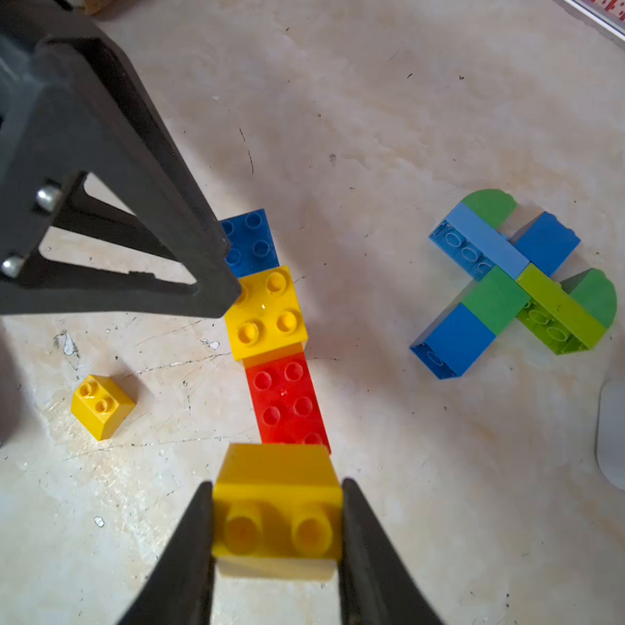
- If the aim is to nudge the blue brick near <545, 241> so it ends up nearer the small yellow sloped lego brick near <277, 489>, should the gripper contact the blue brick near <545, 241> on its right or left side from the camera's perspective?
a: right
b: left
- a: right
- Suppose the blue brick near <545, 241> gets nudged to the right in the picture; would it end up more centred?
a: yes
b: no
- b: no
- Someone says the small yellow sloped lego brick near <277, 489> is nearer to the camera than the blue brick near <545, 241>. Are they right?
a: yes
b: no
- a: yes
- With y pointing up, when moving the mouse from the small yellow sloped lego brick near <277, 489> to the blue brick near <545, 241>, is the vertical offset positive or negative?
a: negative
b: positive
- b: positive
